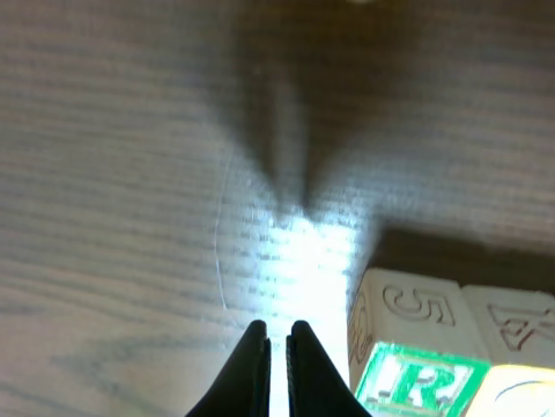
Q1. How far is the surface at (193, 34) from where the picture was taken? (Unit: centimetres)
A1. About 9.1 centimetres from the camera.

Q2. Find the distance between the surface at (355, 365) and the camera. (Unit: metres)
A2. 0.108 metres, roughly.

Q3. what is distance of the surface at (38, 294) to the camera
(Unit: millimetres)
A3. It's about 143 millimetres away.

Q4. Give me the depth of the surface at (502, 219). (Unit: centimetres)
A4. Around 10.6 centimetres.

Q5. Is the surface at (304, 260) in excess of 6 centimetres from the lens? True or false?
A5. true

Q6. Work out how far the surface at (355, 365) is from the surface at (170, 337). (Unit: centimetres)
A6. Around 7.6 centimetres, point to point.

